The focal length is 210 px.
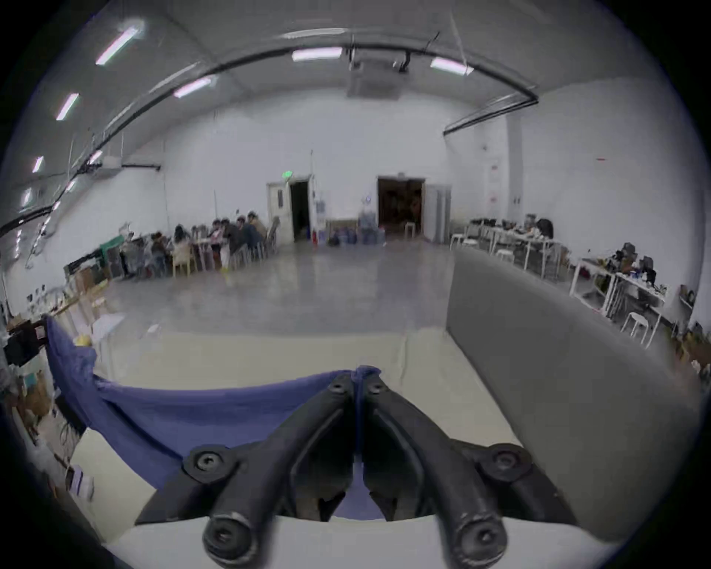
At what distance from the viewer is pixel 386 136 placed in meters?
5.612

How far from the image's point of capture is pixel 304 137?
5.423m

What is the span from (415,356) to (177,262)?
18.103 ft

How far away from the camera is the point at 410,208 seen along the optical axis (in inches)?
275.90

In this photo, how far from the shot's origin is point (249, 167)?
558.0 cm

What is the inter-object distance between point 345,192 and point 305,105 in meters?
3.299

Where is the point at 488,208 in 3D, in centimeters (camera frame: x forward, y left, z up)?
(639.3, -487.2, 280.8)

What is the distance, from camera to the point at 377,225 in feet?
21.016

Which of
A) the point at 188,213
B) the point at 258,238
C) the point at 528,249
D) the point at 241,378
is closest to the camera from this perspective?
the point at 241,378

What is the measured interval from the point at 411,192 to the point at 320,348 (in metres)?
6.979

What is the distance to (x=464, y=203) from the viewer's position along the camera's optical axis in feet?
21.664

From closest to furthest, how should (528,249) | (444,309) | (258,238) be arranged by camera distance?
(444,309) → (528,249) → (258,238)

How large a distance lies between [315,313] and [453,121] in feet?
25.694

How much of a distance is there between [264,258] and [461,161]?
7.203 m

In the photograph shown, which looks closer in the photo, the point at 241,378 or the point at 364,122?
the point at 241,378

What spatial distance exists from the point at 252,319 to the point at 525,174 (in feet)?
27.838

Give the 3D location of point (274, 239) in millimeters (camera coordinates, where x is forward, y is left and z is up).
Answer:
(5488, 2234, 1256)

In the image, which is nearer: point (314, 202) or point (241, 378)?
point (241, 378)

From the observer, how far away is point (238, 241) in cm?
413.1

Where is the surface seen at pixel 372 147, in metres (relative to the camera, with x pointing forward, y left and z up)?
(5.738, -0.532, 4.326)

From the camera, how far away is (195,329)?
2.076 metres

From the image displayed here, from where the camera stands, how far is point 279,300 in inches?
111.64
